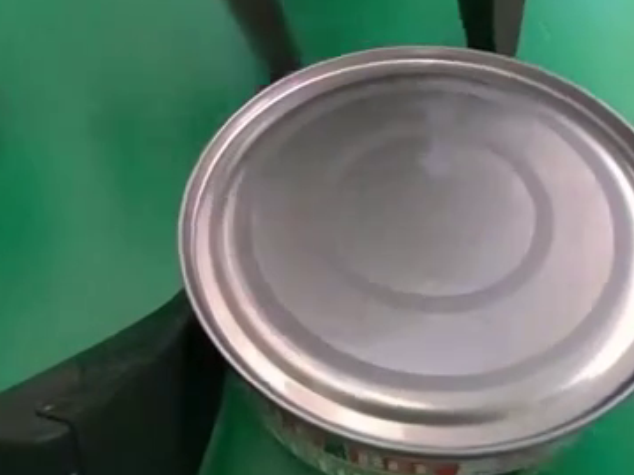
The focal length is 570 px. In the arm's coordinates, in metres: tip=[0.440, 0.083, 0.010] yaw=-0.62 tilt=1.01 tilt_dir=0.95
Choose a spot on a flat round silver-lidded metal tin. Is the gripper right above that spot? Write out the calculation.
Flat round silver-lidded metal tin: at (435, 251)
Spot straight below the gripper: (429, 304)
Gap right in the picture ≈ 0.000 m
Gap up in the picture ≈ -0.003 m
Picture right, in the arm's axes = (cos(yaw), sin(yaw)) = (cos(-0.62), sin(-0.62)) = (0.814, -0.581)
Picture up, in the arm's axes = (-sin(yaw), cos(yaw)) = (0.581, 0.814)
Move = gap right × picture right + gap up × picture up = 0.000 × (0.814, -0.581) + (-0.003) × (0.581, 0.814) = (-0.002, -0.002) m
Goal = tip + move = (0.440, 0.083) + (-0.002, -0.002) = (0.438, 0.081) m
Length of the move = √((-0.002)² + (-0.002)²) = 0.003 m
Lined up (within 0.02 m)? 0.003 < 0.02, so yes
